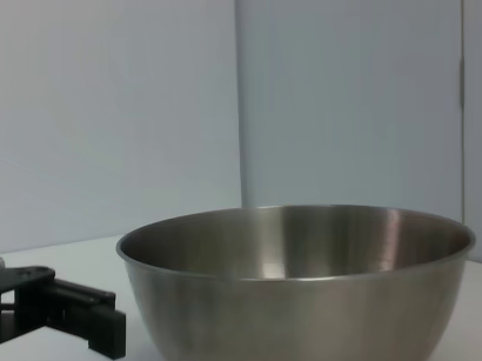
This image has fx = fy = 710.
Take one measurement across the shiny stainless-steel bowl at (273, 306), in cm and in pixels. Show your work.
Physical span ≈ 17.6 cm
Opposite edges: (139, 306), (453, 306)
Span in pixels = 453 - 139 = 314 px
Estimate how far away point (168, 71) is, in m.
0.927
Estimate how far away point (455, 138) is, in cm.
69.2
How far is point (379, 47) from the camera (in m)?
0.758
